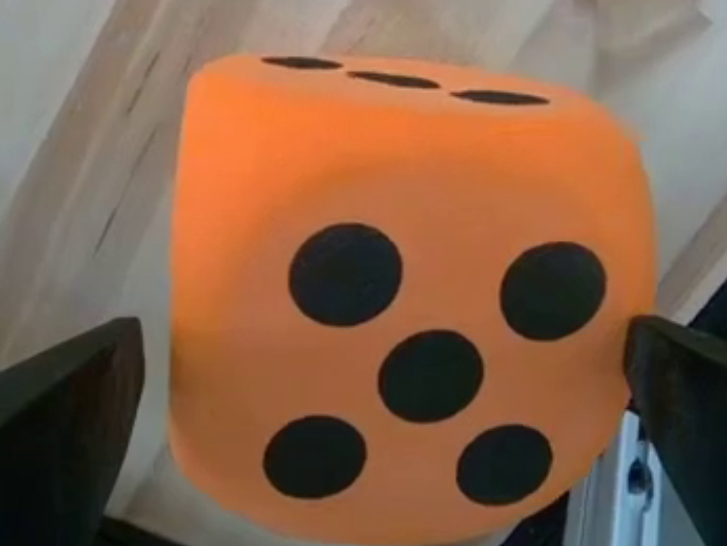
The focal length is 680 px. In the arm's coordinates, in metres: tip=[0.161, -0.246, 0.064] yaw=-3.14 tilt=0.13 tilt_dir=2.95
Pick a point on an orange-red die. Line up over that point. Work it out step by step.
Orange-red die: at (412, 223)
Where the gripper would land: (390, 340)
Error right in the image ≈ 0.001 m
Error up in the image ≈ 0.023 m
Image right, in the arm's axes = (cos(yaw), sin(yaw)) = (cos(-3.14), sin(-3.14)) = (-1.000, -0.002)
Image up, in the arm's axes = (-sin(yaw), cos(yaw)) = (0.002, -1.000)
Move = error right · image right + error up · image up = 0.001 · (-1.000, -0.002) + 0.023 · (0.002, -1.000) = (-0.001, -0.023) m
Goal = tip + move = (0.161, -0.246) + (-0.001, -0.023) = (0.160, -0.269) m
Distance to move = √((-0.001)² + (-0.023)²) = 0.023 m
Already lined up (within 0.02 m)? 0.023 ≥ 0.02, so no
